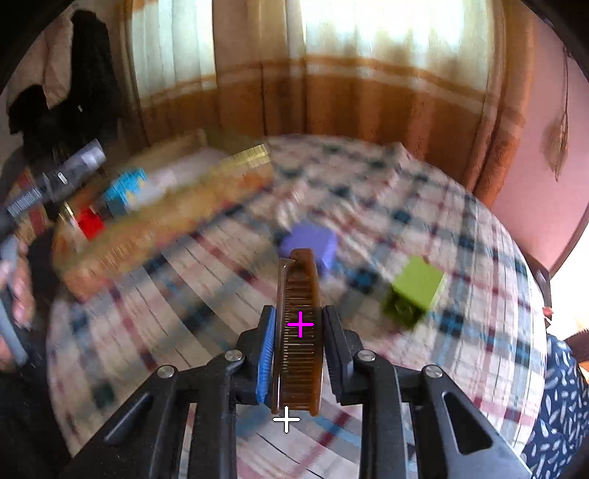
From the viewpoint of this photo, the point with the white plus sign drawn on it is 104 millimeters away.
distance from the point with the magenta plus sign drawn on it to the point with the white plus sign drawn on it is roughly 61 millimeters
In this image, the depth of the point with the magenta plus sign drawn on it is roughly 106 millimeters.
